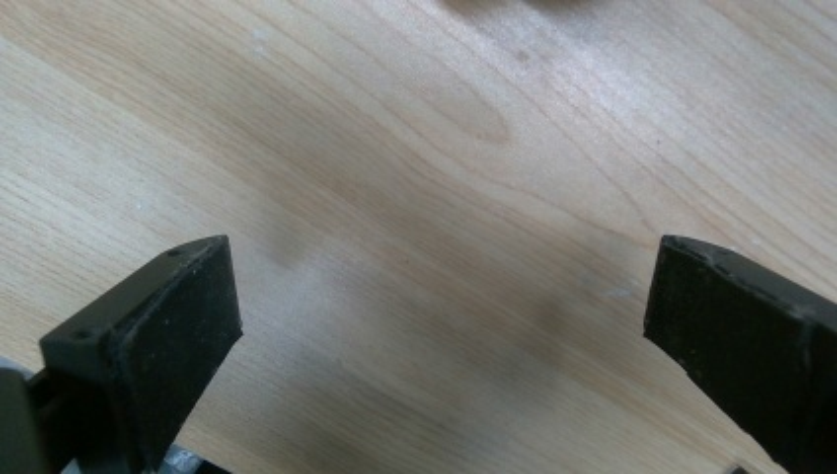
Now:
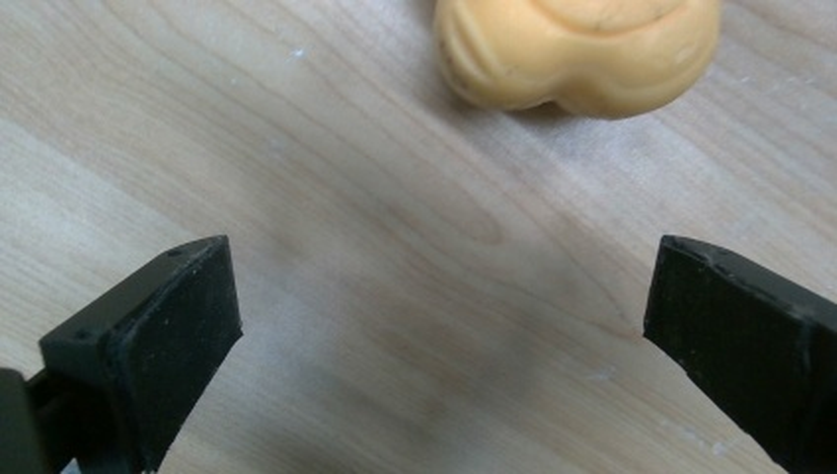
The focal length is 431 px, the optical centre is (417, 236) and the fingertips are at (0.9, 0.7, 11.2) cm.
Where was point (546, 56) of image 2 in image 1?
out of view
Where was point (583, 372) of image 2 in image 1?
[602, 286]
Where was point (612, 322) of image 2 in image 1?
[634, 230]
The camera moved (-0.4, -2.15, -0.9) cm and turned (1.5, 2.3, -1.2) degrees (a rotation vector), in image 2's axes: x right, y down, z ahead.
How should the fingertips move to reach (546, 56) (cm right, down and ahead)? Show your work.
In image 1: out of view, so can't triangulate
Depth: about 7.2 cm
Right of the camera = (x - centre x) * depth / focal length = (546 - 417) * 7.2 / 431 = 2.2 cm
Down from the camera = (y - centre y) * depth / focal length = (56 - 236) * 7.2 / 431 = -3.0 cm
Offset = (right, down, depth) - fingertips = (2.2, -3.0, 7.2) - (0.9, 0.7, 11.2) = (1.3, -3.7, -4.0) cm
Would the fingertips close on that exact spot? no
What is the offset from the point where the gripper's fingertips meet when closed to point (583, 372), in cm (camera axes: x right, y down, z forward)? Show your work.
In image 1: (602, 286)
Lens distortion: small
With the camera's turn undone = (602, 286) rotated by (-1.5, -2.3, 1.2) degrees = (581, 300)
Shift in y = 300 - 372 = -72 px
Pixels from centre = 300 - 236 = 64 px
Depth = (focal length * move down - pixels from centre * move ahead) / shift = (431 * (-2.15) - 64 * (-0.9)) / (-72) = (-926.65 - (-57.6)) / (-72) = -869.05 / (-72) = 12.1 cm
Right of the camera = (x - centre x) * depth / focal length = (583 - 417) * 12.1 / 431 = 4.7 cm
Down from the camera = (y - centre y) * depth / focal length = (372 - 236) * 12.1 / 431 = 3.8 cm
Offset = (right, down, depth) - fingertips = (4.7, 3.8, 12.1) - (0.9, 0.7, 11.2) = (3.8, 3.1, 0.9) cm
Would the fingertips close on that exact spot? no
